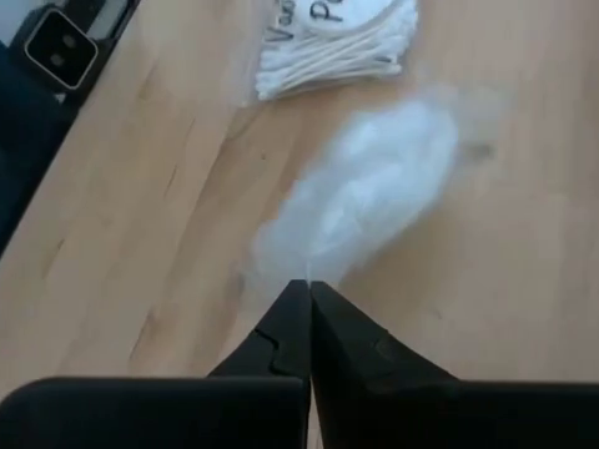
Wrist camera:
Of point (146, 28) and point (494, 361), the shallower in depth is point (494, 361).
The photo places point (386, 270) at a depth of 17 cm.
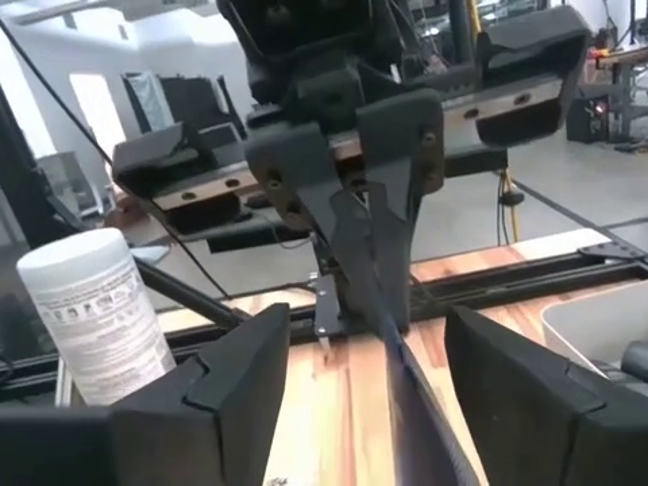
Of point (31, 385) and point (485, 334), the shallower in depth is point (485, 334).
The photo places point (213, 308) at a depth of 58 cm.
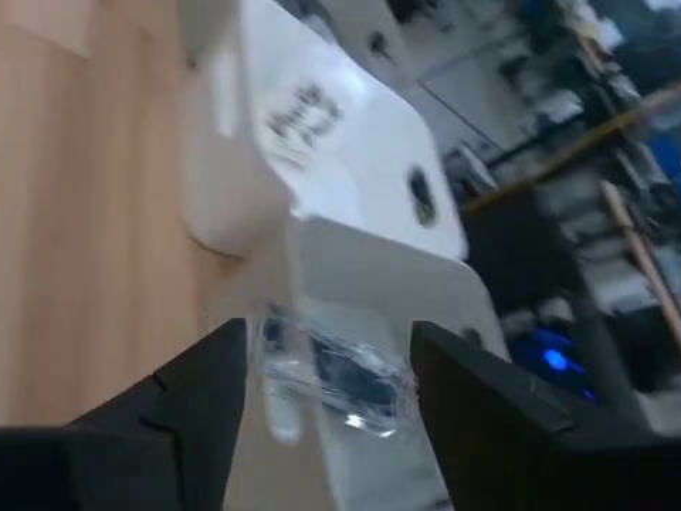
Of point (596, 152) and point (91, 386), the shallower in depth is point (91, 386).
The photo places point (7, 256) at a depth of 18 cm.
